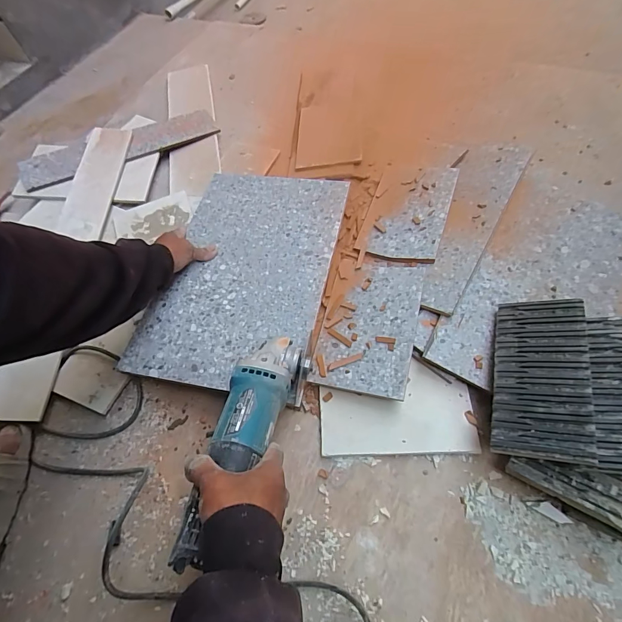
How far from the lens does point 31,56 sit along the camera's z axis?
3.383 ft

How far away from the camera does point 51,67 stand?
3.527 feet

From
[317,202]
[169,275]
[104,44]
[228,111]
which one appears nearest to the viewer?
[169,275]

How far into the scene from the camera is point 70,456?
529 mm

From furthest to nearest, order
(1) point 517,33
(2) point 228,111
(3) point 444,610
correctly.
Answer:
(1) point 517,33 → (2) point 228,111 → (3) point 444,610

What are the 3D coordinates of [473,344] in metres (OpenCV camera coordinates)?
(0.216, 0.045, 0.507)

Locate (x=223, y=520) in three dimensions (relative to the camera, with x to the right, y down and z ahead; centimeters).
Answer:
(-6.6, 15.8, 28.8)

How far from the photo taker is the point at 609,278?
1.817 ft

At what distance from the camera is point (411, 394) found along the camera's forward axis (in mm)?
509

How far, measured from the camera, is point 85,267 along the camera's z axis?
0.38m

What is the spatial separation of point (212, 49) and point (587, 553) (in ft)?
4.34

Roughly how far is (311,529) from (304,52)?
1.11m

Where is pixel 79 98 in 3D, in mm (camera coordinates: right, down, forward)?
(-636, -582, 1047)

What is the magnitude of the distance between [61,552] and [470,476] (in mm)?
507

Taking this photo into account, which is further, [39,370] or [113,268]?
[39,370]

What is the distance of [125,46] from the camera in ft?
3.88

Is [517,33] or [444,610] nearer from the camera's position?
[444,610]

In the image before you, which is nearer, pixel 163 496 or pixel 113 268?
pixel 113 268

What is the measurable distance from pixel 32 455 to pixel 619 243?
91.2cm

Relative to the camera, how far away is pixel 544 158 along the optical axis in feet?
2.32

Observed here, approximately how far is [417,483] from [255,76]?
1.01 meters

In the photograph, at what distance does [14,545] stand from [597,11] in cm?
172.5

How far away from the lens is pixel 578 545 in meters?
0.41
